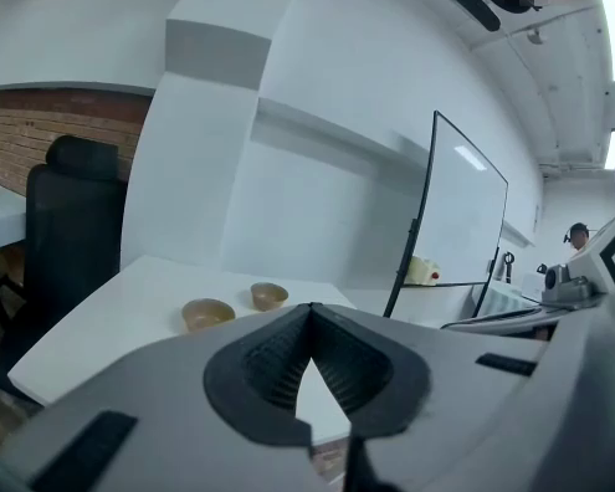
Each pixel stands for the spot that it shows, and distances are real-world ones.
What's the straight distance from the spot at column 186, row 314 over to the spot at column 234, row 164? 507 millimetres
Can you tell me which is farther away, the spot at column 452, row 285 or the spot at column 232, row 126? The spot at column 452, row 285
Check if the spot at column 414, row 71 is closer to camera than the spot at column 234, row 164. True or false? False
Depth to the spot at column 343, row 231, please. 1021 millimetres
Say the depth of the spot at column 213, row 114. 529 millimetres
